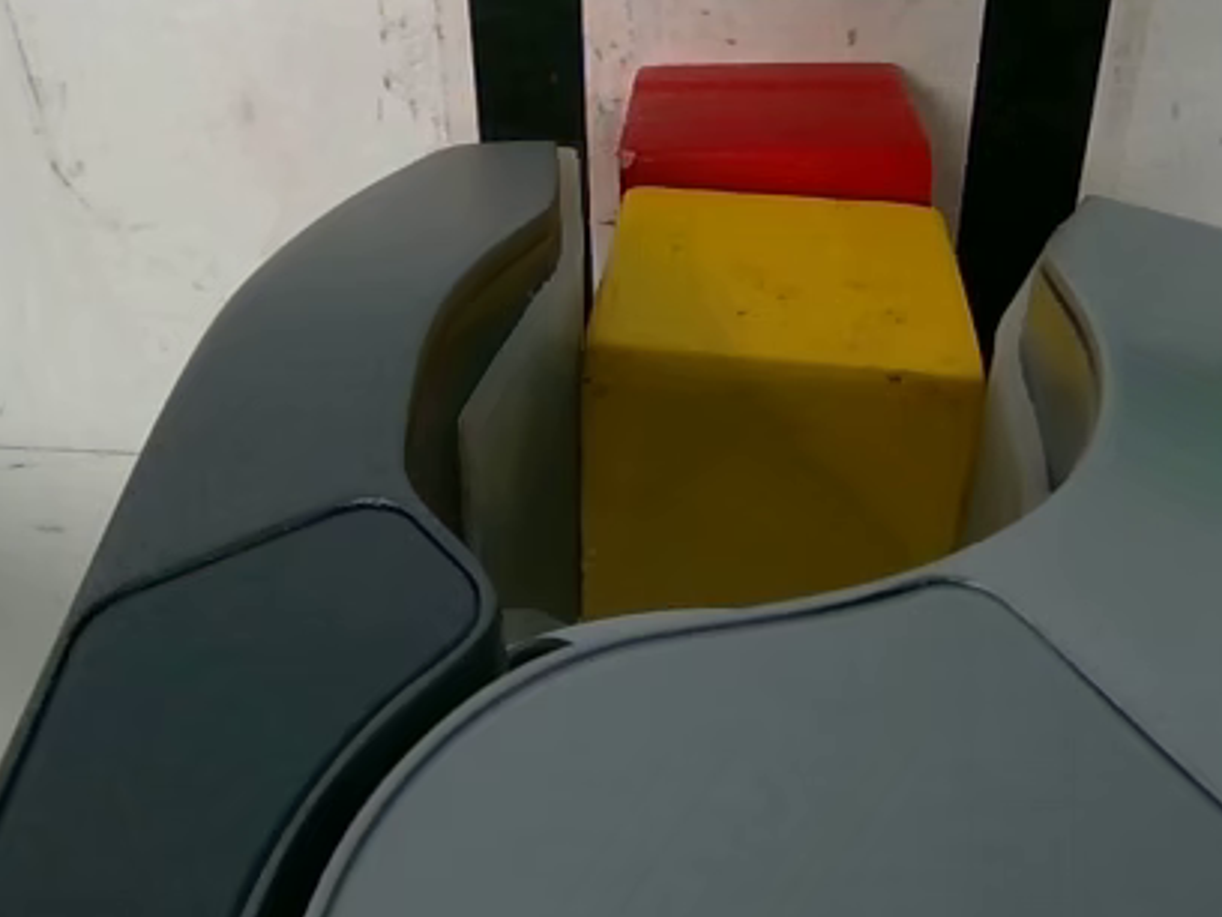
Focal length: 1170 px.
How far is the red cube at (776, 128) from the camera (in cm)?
15.7
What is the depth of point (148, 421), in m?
0.234
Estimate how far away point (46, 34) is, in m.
0.196
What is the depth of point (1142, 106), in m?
0.177
